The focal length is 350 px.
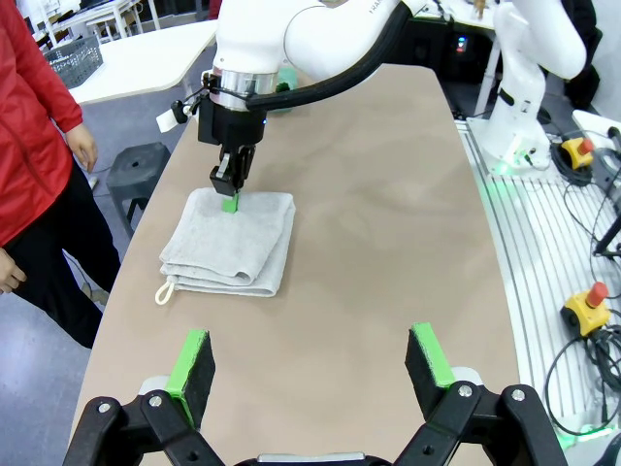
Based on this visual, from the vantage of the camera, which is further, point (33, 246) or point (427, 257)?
point (33, 246)

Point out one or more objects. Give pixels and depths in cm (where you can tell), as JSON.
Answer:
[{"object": "dark wire-mesh basket", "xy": [77, 60]}, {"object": "cream towel", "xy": [234, 244], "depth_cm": 51.2}]

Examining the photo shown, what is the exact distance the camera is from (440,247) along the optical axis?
51.6 cm

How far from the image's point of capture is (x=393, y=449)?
351 mm

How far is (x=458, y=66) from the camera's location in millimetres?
2406

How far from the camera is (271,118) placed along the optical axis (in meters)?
0.735

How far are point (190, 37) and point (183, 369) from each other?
54.97 inches

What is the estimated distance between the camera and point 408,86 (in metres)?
0.802

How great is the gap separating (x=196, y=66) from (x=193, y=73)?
117 mm

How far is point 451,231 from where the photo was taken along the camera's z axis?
53.2 centimetres

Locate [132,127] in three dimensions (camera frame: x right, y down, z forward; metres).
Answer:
(-1.347, -0.849, 2.352)

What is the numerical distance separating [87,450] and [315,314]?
1.330 ft

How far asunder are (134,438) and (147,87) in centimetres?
106.3

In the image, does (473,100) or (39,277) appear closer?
(39,277)

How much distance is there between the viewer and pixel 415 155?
2.108 feet

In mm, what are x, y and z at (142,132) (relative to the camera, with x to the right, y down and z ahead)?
(-1225, -781, 2296)

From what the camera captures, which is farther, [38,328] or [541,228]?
[38,328]

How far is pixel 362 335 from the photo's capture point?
0.441 metres
